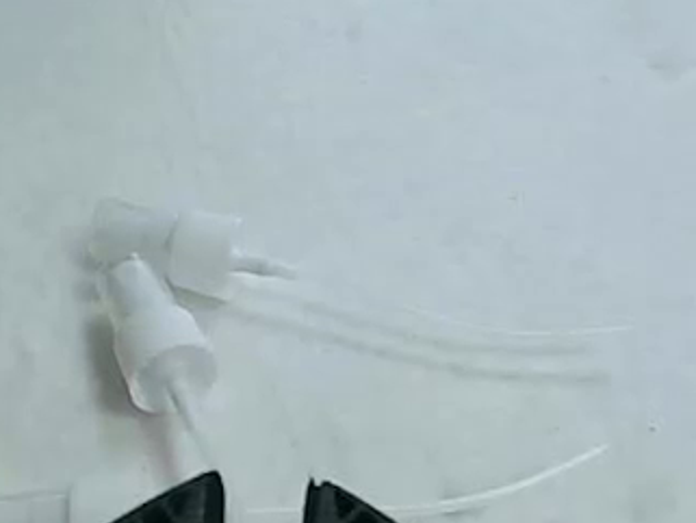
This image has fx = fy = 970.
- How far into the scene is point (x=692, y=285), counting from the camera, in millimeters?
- 299 millimeters
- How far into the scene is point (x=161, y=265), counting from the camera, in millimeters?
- 265 millimeters
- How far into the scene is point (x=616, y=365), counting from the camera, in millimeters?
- 273 millimeters
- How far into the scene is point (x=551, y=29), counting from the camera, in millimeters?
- 390 millimeters
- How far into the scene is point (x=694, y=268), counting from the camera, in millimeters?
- 305 millimeters
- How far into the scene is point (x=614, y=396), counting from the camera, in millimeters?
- 265 millimeters
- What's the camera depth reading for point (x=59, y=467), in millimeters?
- 227 millimeters
